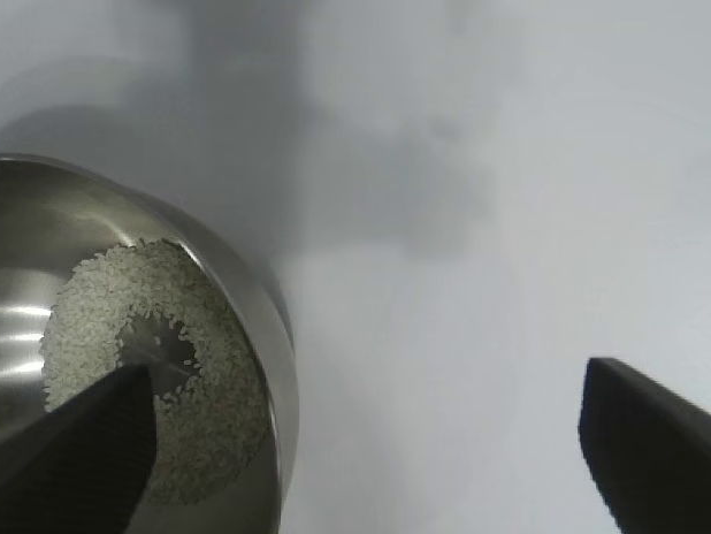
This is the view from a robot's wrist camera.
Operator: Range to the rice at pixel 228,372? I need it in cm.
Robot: 28.5
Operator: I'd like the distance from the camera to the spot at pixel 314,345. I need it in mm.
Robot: 279
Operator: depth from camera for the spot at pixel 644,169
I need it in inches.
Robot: 9.5
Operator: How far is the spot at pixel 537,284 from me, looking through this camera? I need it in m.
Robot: 0.254
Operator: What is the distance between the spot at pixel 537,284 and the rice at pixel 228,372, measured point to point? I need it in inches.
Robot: 5.9
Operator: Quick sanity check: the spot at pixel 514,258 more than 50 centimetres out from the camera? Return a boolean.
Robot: False
